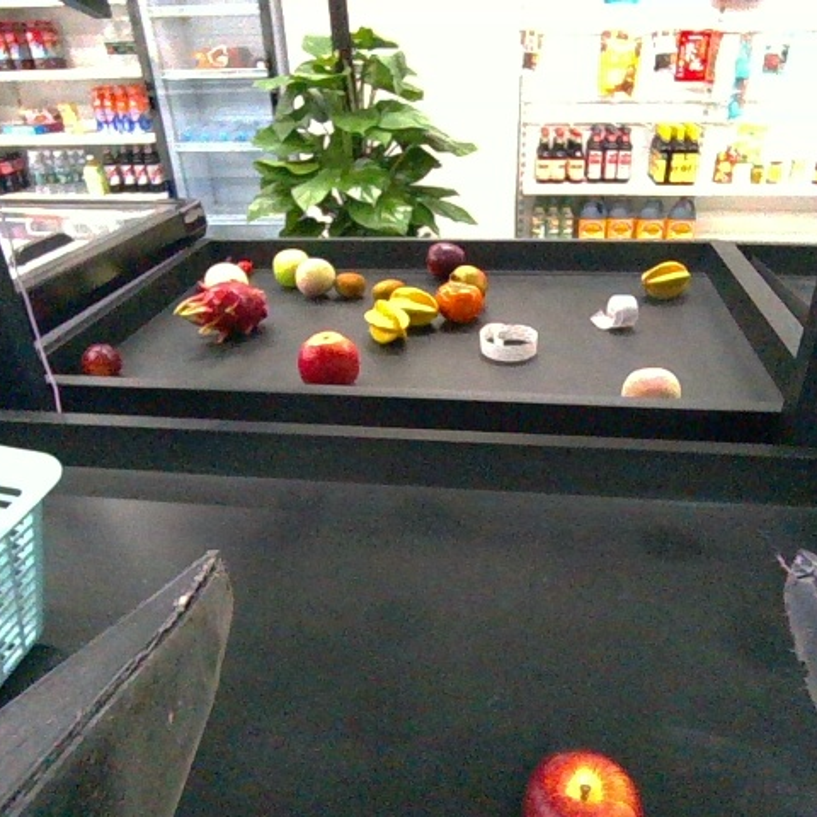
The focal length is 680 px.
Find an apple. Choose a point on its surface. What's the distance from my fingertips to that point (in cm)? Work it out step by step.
Where the fingertips would meet: pixel (491, 568), depth: about 10.0 cm
Apple: pixel (329, 361), depth: about 102.9 cm
Forward = object depth - fingertip depth = 102.9 - 10.0 = 92.9 cm
Right of the fingertips: about -17.3 cm
Down from the fingertips: about -10.5 cm
Total distance = sqrt(forward^2 + right^2 + down^2) = sqrt(92.9^2 + (-17.3)^2 + (-10.5)^2) = 95.1 cm
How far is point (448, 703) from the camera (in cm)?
56.7
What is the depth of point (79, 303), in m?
1.340
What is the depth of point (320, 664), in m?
0.603
